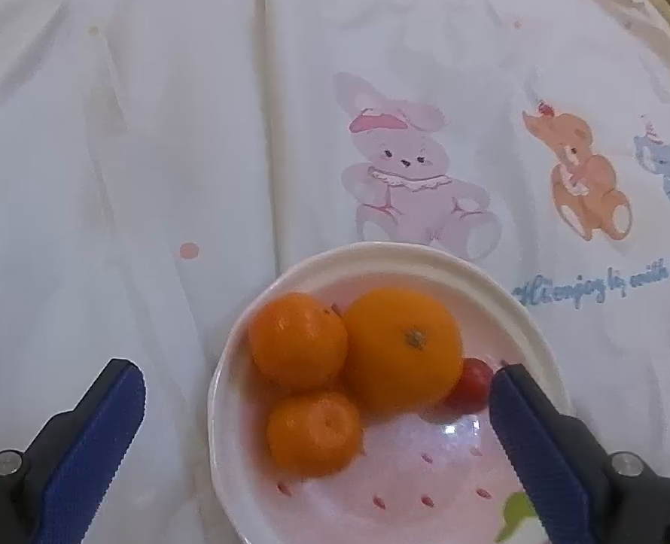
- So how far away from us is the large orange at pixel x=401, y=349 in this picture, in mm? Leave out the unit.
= 200
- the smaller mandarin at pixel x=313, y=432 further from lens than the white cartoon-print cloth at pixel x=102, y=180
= No.
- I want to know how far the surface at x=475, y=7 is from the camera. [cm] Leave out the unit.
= 42.6
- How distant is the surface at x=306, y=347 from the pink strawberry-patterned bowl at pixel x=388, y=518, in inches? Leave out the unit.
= 4.1
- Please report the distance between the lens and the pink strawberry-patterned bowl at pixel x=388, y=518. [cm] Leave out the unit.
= 21.1
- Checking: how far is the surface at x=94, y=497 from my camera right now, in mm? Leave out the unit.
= 79
